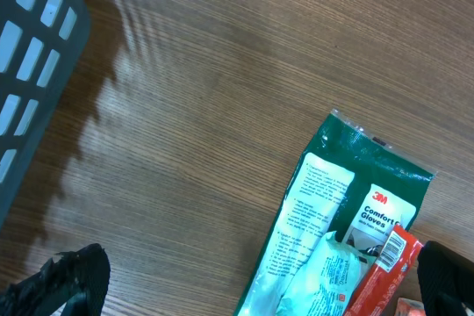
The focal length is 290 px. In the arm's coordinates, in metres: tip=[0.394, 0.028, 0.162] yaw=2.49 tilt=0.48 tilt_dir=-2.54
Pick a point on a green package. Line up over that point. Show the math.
Green package: at (355, 190)
Going straight down, the gripper lands at: (238, 194)
Offset right in the picture ≈ 0.110 m
Offset up in the picture ≈ 0.004 m
Picture right, in the arm's axes = (cos(yaw), sin(yaw)) = (cos(2.49), sin(2.49)) = (-0.795, 0.606)
Picture up, in the arm's axes = (-sin(yaw), cos(yaw)) = (-0.606, -0.795)
Move = offset right × picture right + offset up × picture up = 0.110 × (-0.795, 0.606) + 0.004 × (-0.606, -0.795) = (-0.090, 0.063) m
Goal = tip + move = (0.394, 0.028) + (-0.090, 0.063) = (0.304, 0.091) m
Length of the move = √((-0.090)² + 0.063²) = 0.110 m
Lined up already (within 0.02 m)? 0.110 ≥ 0.02, so no
